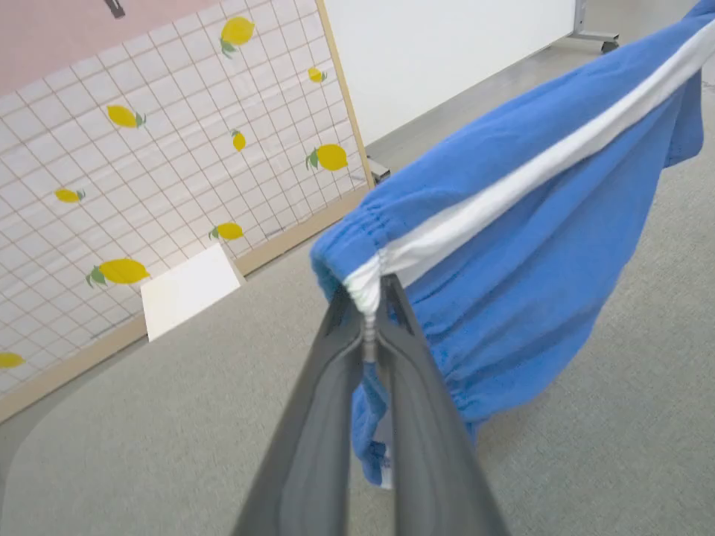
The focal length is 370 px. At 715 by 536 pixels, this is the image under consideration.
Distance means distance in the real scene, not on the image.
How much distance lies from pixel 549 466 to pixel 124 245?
889mm

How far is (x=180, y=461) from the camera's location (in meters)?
0.336

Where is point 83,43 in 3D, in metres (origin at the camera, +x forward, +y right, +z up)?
(0.590, -0.478, 0.391)

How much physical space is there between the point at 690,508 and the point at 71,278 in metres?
1.037

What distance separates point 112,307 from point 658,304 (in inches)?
40.86

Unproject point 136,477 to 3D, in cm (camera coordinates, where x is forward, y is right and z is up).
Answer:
(33.7, -20.8, -19.8)

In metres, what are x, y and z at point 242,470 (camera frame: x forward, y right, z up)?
(0.315, -0.100, -0.175)

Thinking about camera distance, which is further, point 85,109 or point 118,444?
point 85,109

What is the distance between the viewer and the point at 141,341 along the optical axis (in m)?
0.956

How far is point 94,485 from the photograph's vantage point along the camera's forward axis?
34.6 centimetres

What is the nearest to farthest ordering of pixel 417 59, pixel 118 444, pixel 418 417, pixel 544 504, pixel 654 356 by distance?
pixel 418 417
pixel 544 504
pixel 654 356
pixel 118 444
pixel 417 59

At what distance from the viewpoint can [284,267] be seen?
48.7cm

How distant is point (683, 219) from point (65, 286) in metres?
1.092

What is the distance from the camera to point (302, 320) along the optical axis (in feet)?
1.345

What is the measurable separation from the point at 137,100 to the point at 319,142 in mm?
413

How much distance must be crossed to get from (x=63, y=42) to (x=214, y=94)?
260 millimetres

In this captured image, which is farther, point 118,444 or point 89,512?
point 118,444

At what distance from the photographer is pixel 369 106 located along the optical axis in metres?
1.163

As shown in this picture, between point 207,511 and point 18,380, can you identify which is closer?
point 207,511

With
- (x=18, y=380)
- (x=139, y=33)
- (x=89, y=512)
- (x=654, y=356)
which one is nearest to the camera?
(x=654, y=356)

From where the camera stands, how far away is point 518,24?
4.264 feet

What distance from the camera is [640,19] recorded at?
155.6cm

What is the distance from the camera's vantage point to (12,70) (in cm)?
55.8
